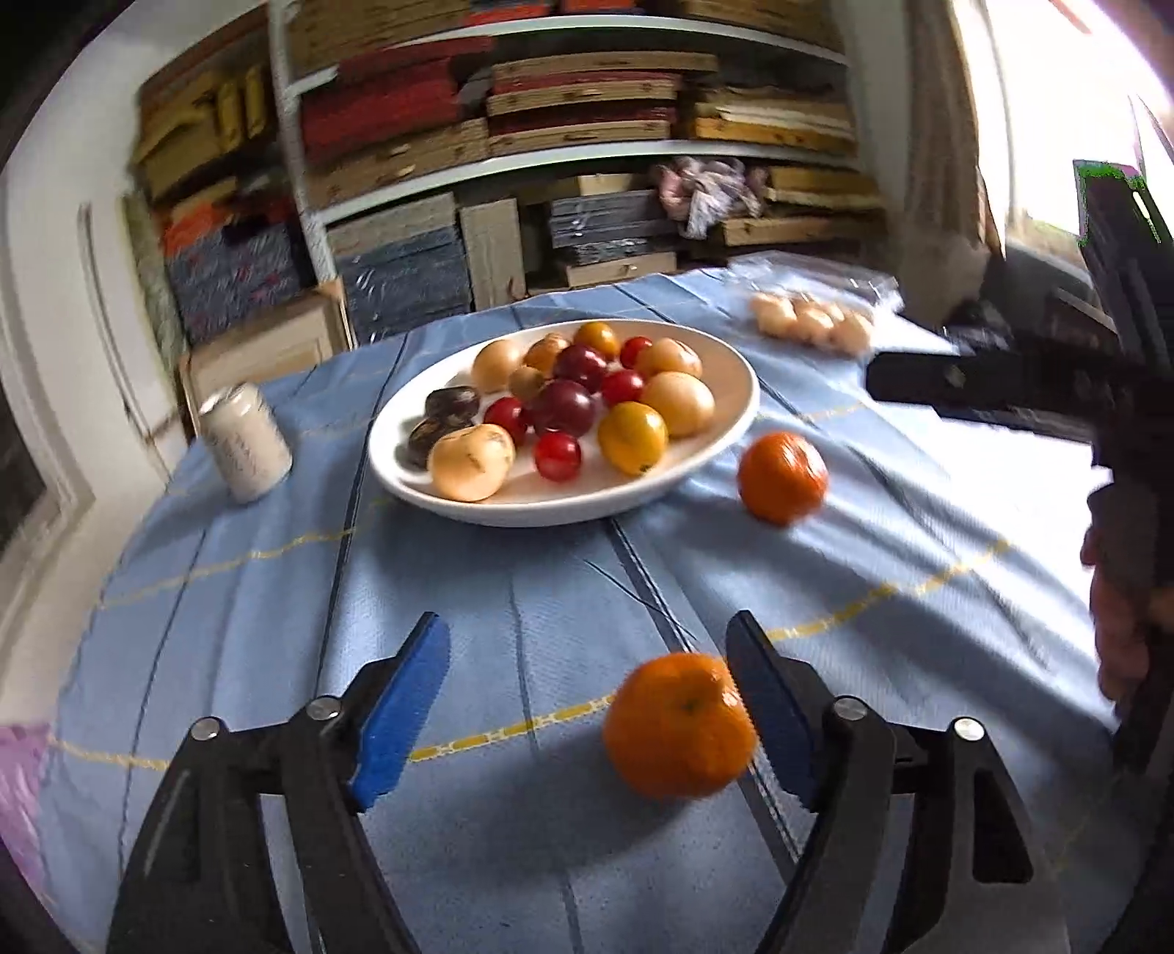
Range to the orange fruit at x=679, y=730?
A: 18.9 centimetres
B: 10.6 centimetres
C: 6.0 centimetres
B

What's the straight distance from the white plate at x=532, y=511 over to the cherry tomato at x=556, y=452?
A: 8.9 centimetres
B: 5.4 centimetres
B

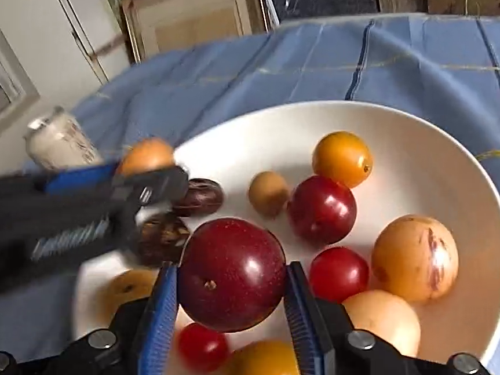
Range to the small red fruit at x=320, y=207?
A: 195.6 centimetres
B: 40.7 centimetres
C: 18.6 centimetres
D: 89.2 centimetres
C

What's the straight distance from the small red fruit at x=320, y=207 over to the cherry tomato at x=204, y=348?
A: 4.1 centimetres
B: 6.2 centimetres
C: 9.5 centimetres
C

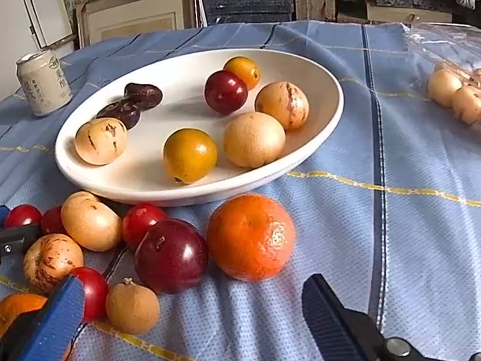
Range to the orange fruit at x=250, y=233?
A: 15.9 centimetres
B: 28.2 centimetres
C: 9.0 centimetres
A

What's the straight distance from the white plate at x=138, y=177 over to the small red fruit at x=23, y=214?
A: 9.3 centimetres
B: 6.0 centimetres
A

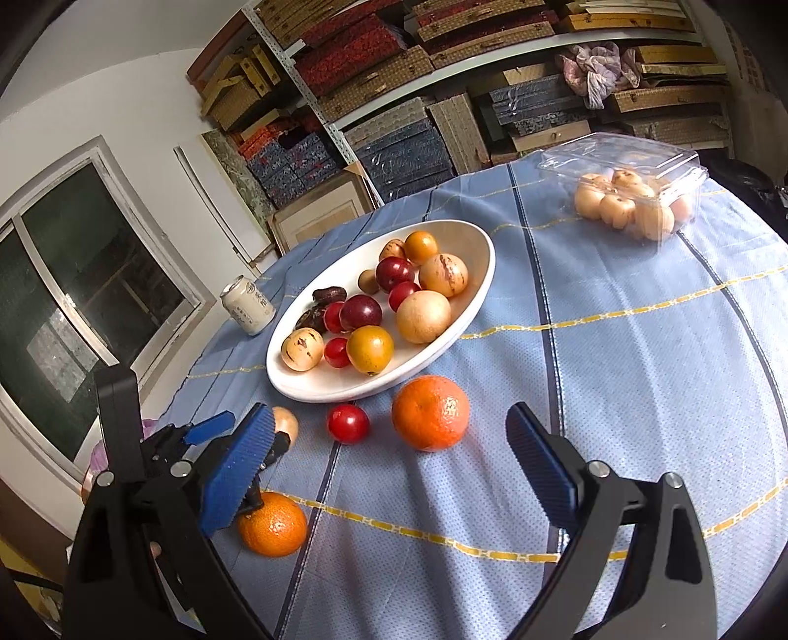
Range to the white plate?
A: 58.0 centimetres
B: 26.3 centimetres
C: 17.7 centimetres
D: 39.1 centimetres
B

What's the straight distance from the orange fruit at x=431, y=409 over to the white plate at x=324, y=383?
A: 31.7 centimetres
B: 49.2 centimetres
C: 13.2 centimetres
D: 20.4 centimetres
C

